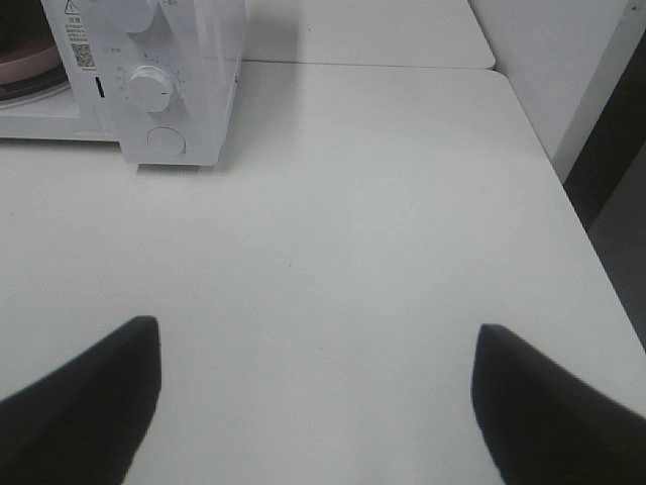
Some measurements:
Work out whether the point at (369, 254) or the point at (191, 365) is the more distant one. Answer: point at (369, 254)
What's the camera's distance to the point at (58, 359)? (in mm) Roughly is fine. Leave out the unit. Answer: 380
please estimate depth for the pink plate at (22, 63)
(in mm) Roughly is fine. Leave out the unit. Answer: 516
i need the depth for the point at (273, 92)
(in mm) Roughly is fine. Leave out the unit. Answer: 641
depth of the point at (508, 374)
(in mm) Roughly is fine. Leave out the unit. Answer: 109
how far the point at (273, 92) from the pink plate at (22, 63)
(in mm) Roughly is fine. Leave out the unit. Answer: 271
